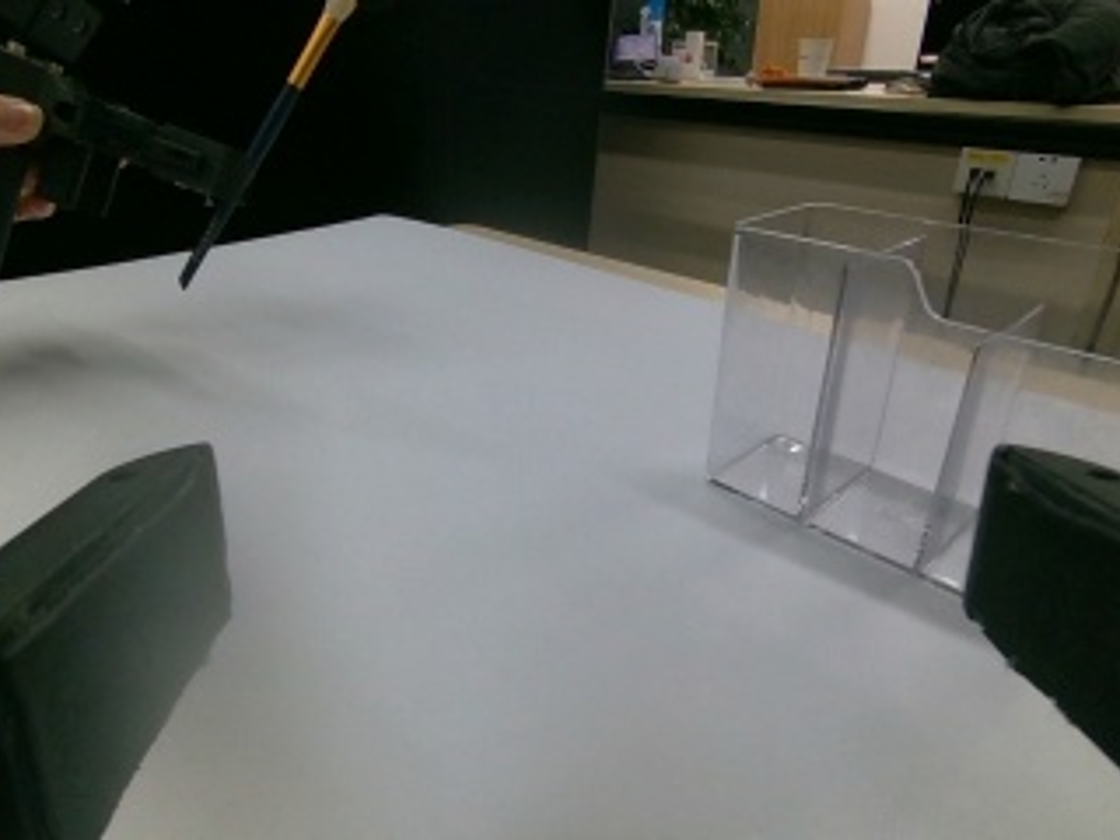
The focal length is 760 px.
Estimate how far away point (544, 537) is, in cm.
26.4
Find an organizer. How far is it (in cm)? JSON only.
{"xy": [936, 341], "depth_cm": 21.7}
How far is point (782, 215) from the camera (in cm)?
27.3
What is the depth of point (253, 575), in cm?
24.4
